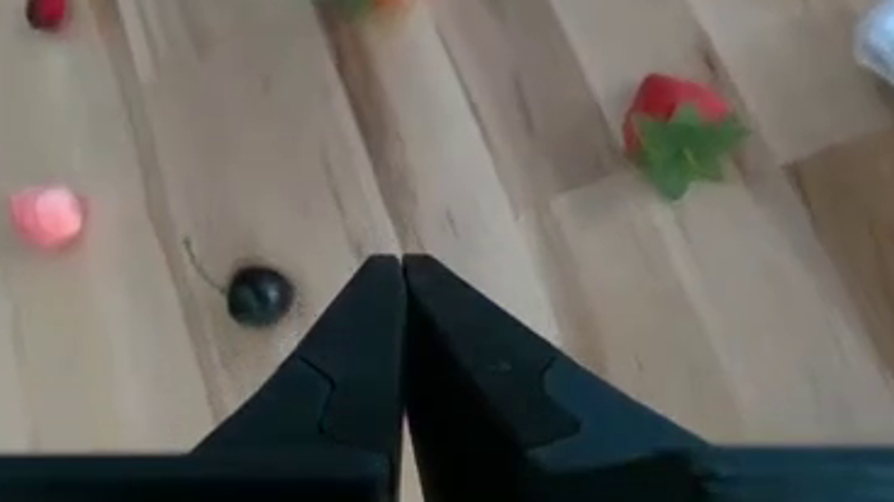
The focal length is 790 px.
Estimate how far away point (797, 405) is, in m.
0.249
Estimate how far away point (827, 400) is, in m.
0.247
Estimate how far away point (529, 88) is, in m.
0.300
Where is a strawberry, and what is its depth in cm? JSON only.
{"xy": [688, 130], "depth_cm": 24.9}
